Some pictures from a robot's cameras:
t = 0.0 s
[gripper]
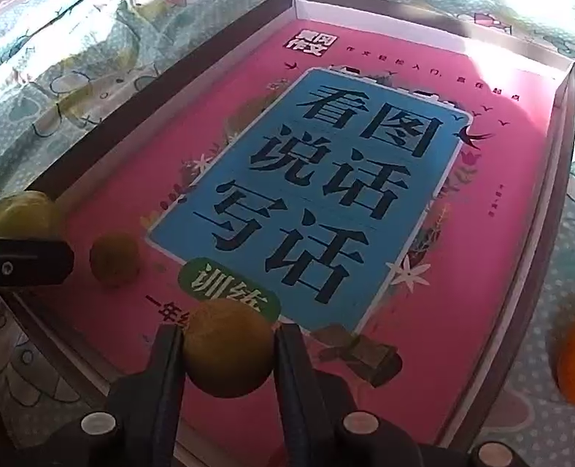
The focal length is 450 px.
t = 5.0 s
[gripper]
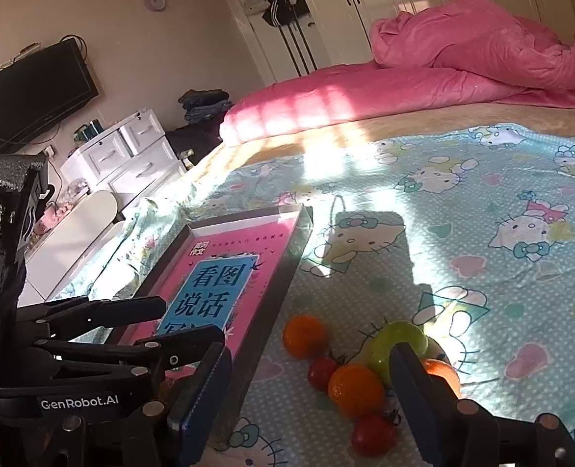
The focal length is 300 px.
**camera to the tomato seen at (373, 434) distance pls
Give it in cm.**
15.6

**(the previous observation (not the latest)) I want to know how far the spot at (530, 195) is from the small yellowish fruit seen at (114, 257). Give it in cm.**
20.4

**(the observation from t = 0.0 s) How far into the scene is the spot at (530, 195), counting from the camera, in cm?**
20.5

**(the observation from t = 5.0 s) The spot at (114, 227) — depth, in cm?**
129.4

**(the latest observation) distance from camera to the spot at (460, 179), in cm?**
36.7

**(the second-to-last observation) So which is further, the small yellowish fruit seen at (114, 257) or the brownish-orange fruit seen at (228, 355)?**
small yellowish fruit

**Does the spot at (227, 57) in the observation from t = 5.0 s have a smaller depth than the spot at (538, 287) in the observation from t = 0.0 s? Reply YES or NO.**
NO

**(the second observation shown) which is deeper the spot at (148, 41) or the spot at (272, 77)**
spot at (272, 77)

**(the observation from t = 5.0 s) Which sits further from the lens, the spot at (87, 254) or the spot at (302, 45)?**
spot at (302, 45)

